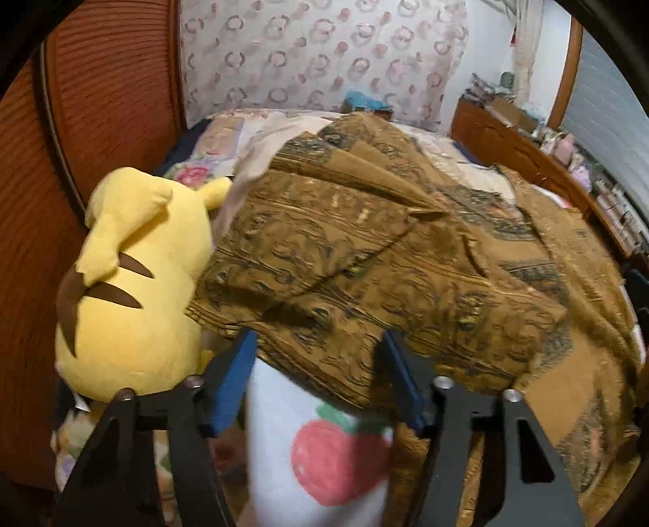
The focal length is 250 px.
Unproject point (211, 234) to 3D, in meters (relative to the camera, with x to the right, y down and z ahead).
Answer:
(-0.190, -0.070, 0.416)

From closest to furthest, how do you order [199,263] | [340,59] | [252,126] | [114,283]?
1. [114,283]
2. [199,263]
3. [252,126]
4. [340,59]

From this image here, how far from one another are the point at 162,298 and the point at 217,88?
188.0cm

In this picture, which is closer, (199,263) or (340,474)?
(340,474)

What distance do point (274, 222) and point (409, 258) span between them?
7.4 cm

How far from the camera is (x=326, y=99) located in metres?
1.571

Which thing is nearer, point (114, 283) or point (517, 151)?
point (114, 283)

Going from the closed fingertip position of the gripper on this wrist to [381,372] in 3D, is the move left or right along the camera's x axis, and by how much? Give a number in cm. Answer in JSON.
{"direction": "right", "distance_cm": 2.8}

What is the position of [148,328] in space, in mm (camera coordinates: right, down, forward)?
(-185, 60, 224)

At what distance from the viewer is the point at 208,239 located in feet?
1.296

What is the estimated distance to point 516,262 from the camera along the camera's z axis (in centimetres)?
16.1

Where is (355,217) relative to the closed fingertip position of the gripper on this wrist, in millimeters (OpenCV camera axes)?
(20, -64, 1)

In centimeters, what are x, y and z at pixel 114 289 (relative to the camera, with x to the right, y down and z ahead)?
(-22.8, 1.8, 21.3)

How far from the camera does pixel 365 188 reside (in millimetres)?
139

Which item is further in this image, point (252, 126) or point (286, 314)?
point (252, 126)

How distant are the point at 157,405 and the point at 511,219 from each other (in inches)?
12.50

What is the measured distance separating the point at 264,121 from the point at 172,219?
851mm

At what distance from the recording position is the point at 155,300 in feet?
0.833

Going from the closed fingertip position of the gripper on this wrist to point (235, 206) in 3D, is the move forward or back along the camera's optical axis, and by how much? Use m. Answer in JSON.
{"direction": "forward", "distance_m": 0.042}

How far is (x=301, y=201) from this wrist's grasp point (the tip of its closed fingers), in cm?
7.7

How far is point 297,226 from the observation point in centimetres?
13.2

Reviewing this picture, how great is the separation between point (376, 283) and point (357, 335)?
26 mm

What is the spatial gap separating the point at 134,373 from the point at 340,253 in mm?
244

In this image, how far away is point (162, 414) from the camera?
2.23 inches

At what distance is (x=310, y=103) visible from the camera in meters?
1.590

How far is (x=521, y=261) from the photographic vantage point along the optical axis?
0.162 m

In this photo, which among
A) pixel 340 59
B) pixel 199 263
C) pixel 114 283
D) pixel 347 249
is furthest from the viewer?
pixel 340 59
